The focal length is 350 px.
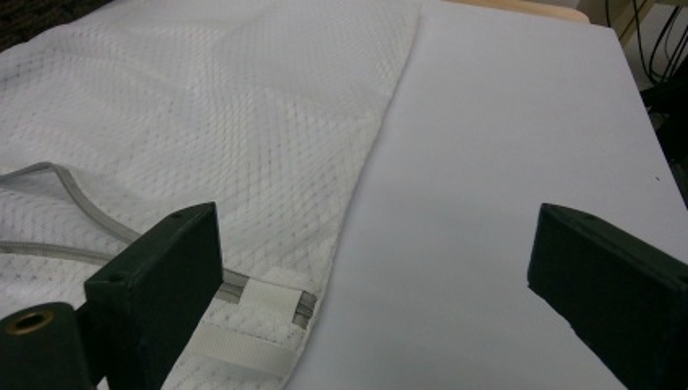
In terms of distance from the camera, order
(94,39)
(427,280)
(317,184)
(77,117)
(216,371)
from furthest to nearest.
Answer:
(94,39) > (77,117) > (317,184) > (427,280) > (216,371)

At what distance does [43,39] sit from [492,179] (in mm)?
346

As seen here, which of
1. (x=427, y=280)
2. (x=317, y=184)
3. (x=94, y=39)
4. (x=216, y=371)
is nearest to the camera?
(x=216, y=371)

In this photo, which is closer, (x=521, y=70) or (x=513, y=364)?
(x=513, y=364)

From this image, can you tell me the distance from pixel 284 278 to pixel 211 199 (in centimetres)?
6.4

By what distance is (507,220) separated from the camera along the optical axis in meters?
0.186

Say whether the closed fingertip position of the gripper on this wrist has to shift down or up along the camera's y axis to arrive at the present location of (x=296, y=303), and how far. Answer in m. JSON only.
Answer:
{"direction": "down", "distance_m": 0.039}

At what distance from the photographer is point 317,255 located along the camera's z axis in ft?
0.544

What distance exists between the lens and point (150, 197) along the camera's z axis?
0.186m

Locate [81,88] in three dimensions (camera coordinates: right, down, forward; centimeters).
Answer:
(-18.3, -7.4, 24.5)

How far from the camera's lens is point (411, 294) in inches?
6.21

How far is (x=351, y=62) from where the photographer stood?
0.911 feet

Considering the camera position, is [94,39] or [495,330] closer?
[495,330]

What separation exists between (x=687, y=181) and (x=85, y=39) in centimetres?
150.9

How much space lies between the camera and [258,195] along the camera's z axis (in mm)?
189

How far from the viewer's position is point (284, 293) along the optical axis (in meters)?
0.149

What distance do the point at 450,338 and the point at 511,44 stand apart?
27.1 centimetres

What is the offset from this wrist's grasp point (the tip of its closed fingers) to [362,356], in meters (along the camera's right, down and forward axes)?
(-0.001, 0.058, 0.028)

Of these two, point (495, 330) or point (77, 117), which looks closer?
point (495, 330)

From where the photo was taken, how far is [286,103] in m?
0.238

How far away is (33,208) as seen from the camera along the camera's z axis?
0.565 feet

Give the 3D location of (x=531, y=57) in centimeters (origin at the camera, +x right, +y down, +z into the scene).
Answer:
(15.8, -11.5, 29.4)

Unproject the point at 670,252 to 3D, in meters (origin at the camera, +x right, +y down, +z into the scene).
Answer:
(0.163, 0.029, 0.175)

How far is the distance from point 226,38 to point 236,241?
20.1 centimetres

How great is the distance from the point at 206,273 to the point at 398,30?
11.56 inches

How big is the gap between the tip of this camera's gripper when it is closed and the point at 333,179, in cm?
8.7

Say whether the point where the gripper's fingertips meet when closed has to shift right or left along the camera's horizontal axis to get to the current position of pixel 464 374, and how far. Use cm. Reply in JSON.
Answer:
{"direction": "right", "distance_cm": 3.9}
